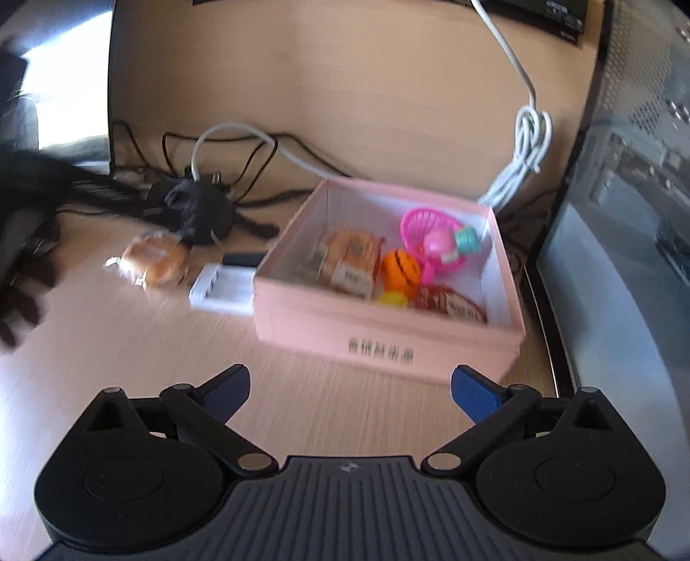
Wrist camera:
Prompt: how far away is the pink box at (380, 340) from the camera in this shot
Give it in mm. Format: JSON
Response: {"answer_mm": 216}

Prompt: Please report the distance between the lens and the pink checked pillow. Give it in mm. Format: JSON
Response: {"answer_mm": null}

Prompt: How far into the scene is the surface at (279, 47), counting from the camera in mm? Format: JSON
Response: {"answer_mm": 297}

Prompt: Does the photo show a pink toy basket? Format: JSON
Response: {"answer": true}

